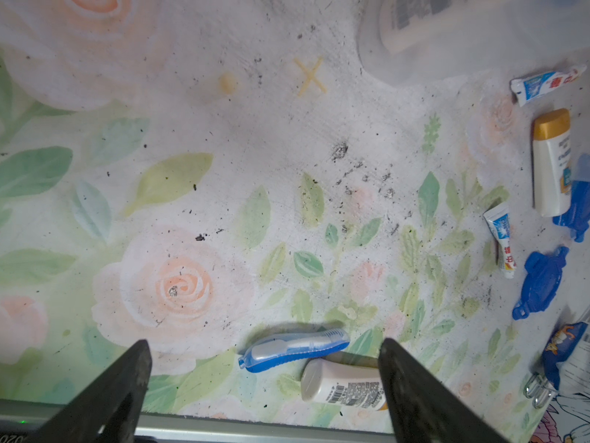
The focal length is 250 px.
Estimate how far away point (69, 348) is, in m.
0.165
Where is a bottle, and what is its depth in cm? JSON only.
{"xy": [552, 125], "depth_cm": 27.8}
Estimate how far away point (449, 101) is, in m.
0.239
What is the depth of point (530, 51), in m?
0.266
